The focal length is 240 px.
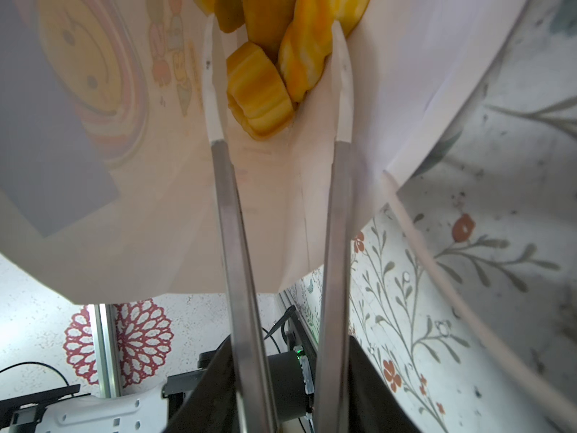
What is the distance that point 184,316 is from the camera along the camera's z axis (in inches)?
22.38

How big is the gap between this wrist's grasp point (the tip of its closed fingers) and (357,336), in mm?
103

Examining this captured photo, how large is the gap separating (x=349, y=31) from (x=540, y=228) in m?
0.12

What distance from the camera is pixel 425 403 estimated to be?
115 mm

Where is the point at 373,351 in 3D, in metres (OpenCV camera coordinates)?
(0.055, 0.082, 0.159)

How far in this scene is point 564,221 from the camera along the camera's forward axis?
6.2cm

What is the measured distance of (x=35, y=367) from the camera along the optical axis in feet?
1.76

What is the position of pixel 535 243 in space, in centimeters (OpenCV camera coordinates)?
(7.1, 0.7, 6.8)

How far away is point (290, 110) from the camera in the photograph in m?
0.16

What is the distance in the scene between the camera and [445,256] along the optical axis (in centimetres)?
9.9

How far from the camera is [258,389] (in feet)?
0.23

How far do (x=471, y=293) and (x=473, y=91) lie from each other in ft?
0.22

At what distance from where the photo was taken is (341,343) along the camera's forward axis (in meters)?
0.07

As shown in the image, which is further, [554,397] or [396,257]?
[396,257]

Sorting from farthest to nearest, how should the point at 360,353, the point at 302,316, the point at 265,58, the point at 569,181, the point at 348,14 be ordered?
1. the point at 302,316
2. the point at 265,58
3. the point at 348,14
4. the point at 360,353
5. the point at 569,181

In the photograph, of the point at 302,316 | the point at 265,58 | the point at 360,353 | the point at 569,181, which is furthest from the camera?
the point at 302,316

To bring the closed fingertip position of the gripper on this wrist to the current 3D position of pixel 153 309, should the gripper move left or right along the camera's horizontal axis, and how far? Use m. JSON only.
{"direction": "left", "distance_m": 0.303}

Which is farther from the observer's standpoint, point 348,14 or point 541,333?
point 348,14

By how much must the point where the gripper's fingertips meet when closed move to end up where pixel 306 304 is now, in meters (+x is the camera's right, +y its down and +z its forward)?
(0.023, 0.056, 0.217)

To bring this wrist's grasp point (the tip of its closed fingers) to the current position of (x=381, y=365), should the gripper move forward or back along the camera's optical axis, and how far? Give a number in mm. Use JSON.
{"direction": "forward", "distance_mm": 55}

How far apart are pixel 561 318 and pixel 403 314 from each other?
0.07 m

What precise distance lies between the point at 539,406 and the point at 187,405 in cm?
9.9

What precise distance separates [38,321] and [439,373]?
0.75 meters

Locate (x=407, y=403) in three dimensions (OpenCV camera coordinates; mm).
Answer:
(63, 93, 129)

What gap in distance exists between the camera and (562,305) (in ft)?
0.21

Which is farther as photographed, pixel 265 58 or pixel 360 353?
pixel 265 58

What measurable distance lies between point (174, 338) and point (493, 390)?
24.63 inches
